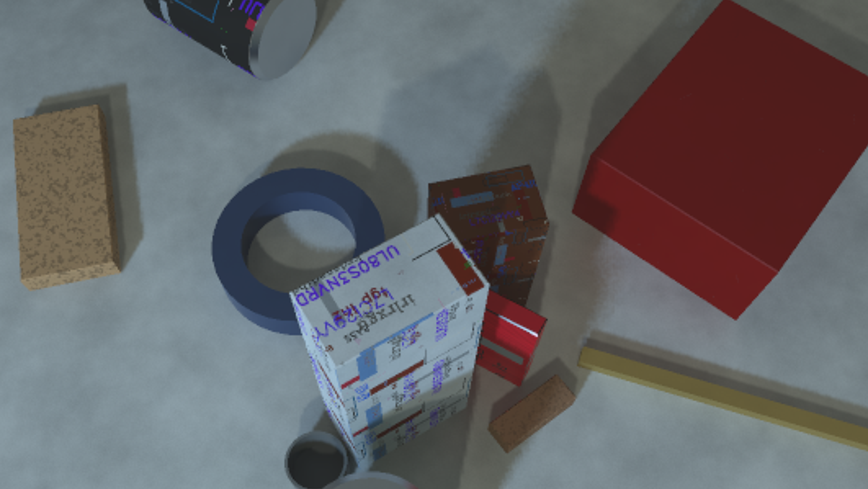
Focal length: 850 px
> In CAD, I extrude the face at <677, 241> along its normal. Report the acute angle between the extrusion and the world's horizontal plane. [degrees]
0
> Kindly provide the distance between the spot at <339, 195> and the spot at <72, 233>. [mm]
182
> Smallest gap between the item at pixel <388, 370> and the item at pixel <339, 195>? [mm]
49
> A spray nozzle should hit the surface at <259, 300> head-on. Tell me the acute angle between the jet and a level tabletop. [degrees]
90
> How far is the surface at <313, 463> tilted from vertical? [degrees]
90
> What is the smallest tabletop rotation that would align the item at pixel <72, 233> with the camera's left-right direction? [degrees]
77
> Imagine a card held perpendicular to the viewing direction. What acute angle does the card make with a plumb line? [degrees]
62
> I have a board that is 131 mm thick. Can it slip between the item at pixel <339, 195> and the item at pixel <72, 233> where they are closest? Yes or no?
No
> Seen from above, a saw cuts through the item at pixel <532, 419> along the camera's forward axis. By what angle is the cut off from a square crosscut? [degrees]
37
